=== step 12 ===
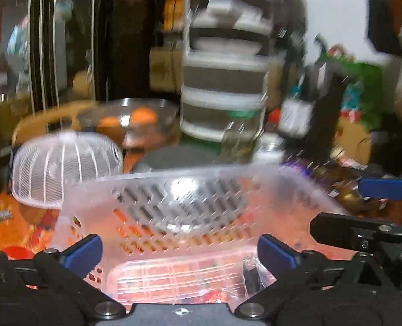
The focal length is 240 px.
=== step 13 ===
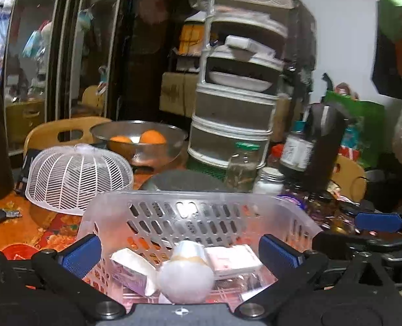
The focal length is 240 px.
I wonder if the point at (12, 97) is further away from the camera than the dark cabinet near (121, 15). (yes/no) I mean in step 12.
no

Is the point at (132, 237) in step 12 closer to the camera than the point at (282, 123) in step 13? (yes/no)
yes

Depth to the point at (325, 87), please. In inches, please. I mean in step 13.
47.5 inches

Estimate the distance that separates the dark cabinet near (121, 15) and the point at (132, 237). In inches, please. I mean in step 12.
46.4 inches

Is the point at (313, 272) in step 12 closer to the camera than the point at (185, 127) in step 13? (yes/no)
yes

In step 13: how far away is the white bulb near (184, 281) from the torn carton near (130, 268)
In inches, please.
2.8 inches

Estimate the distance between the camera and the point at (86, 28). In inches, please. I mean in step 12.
36.7 inches

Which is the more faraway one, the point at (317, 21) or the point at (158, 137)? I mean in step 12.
the point at (317, 21)

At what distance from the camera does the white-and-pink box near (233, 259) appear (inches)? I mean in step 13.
12.5 inches

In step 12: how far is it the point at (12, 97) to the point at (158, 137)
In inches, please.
27.5 inches

